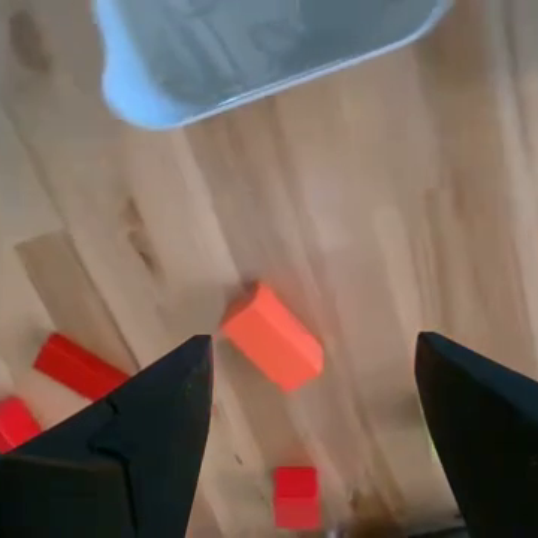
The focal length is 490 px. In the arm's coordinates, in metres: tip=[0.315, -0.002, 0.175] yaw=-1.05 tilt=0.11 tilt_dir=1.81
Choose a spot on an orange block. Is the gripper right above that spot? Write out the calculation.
Orange block: at (272, 336)
Where the gripper would land: (325, 201)
Gap right in the picture ~ -0.028 m
Gap up in the picture ~ -0.074 m
Picture right, in the arm's axes = (cos(yaw), sin(yaw)) = (cos(-1.05), sin(-1.05)) = (0.498, -0.867)
Picture up, in the arm's axes = (-sin(yaw), cos(yaw)) = (0.867, 0.498)
Move = gap right * picture right + gap up * picture up = -0.028 * (0.498, -0.867) + (-0.074) * (0.867, 0.498) = (-0.078, -0.013) m
Goal = tip + move = (0.315, -0.002) + (-0.078, -0.013) = (0.237, -0.015) m
Distance to move = sqrt((-0.078)**2 + (-0.013)**2) = 0.079 m
Lined up (within 0.02 m)? 0.079 >= 0.02, so no
